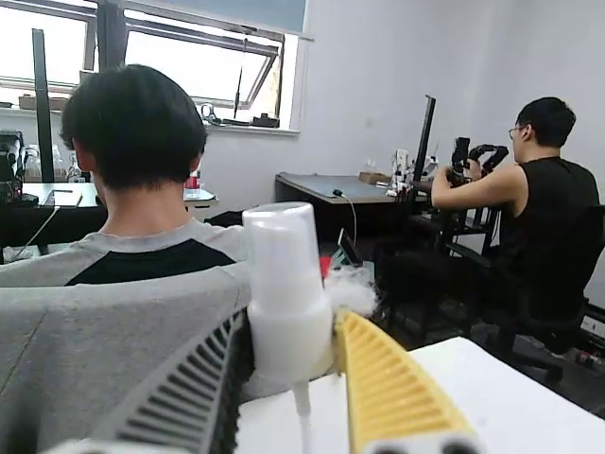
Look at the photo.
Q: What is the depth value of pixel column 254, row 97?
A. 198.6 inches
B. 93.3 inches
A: B. 93.3 inches
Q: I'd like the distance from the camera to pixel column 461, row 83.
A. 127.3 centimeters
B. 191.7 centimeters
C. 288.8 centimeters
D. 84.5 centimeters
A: C. 288.8 centimeters
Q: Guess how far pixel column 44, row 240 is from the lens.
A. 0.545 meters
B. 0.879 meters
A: B. 0.879 meters
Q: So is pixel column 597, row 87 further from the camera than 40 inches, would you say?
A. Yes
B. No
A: A. Yes
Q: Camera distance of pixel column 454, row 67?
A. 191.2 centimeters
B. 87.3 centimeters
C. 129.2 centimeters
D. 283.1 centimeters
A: D. 283.1 centimeters
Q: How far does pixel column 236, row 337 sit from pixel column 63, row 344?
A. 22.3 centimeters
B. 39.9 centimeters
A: B. 39.9 centimeters
